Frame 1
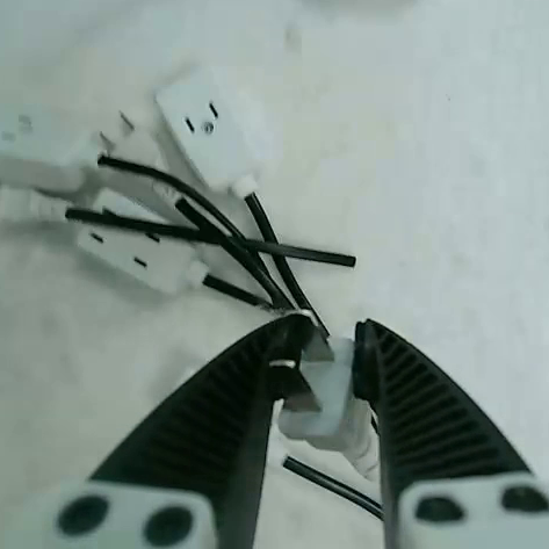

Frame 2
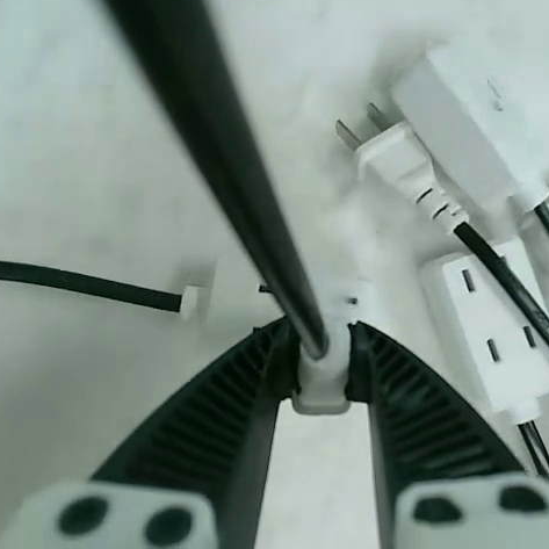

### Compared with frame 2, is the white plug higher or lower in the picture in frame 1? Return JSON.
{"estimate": "higher"}

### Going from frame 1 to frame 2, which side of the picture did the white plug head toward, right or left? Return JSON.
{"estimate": "right"}

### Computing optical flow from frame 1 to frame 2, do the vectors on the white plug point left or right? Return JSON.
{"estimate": "right"}

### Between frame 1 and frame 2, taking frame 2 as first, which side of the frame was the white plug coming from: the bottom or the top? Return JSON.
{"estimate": "the bottom"}

